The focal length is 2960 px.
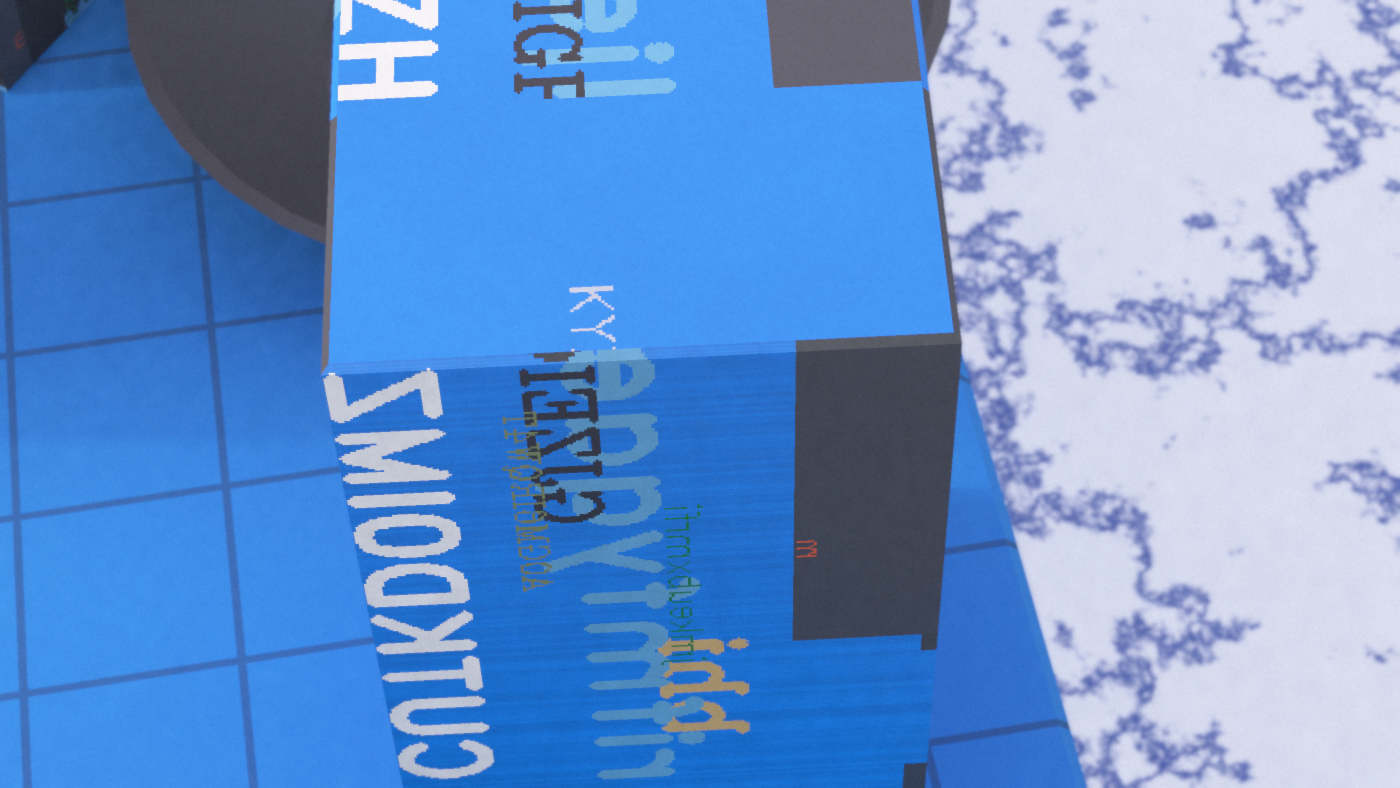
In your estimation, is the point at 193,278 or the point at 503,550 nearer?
the point at 503,550

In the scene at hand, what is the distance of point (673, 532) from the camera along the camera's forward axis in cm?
31.0

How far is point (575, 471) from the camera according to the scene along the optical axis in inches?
11.81

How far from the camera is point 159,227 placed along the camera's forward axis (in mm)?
507

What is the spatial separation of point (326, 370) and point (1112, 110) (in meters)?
1.281

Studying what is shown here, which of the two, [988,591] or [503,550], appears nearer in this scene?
[503,550]

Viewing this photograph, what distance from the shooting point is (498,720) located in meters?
0.338

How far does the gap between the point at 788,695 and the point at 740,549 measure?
3.1 centimetres

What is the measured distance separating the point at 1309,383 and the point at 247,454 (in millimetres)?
1015

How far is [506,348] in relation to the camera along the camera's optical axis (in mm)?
286

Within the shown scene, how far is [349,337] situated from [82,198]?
23.8 cm

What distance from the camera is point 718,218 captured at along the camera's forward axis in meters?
0.295

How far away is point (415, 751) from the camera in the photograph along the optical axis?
343 mm

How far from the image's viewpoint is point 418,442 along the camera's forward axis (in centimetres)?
29.5

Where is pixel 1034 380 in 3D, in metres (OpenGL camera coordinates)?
(0.162, 0.007, -1.429)

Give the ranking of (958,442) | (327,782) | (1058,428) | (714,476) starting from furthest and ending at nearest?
1. (1058,428)
2. (958,442)
3. (327,782)
4. (714,476)

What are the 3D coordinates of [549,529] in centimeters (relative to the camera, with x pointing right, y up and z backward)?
(-1.6, -1.4, -30.8)

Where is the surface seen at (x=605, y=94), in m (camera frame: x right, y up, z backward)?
(-0.010, 0.031, -0.306)

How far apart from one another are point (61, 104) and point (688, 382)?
0.266m

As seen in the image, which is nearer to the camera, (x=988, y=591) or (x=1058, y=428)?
(x=988, y=591)

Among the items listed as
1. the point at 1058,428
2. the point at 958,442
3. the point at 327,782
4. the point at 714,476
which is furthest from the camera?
the point at 1058,428

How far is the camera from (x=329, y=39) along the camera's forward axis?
0.528 metres

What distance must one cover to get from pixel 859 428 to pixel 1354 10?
4.384 ft
